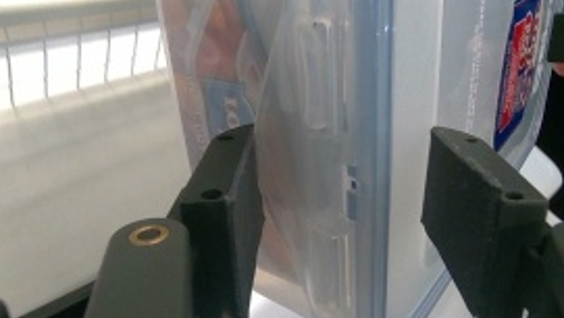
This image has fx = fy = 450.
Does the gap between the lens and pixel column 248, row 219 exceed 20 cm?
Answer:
No
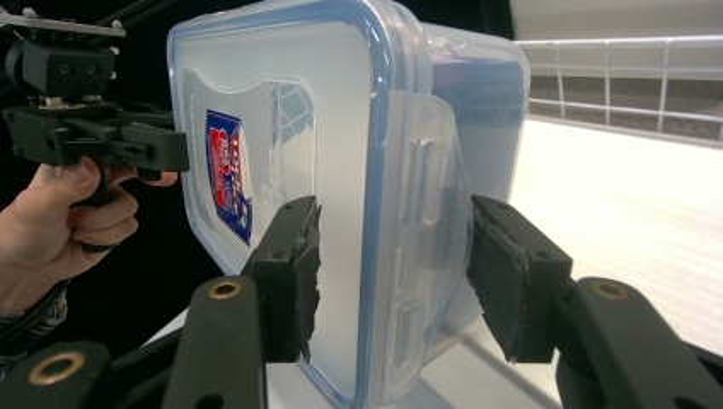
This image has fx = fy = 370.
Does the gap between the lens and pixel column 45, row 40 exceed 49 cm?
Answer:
No
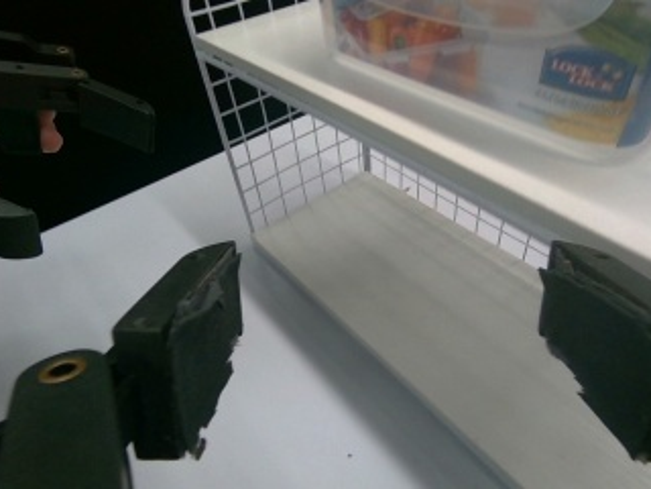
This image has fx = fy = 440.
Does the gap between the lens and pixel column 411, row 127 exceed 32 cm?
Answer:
No
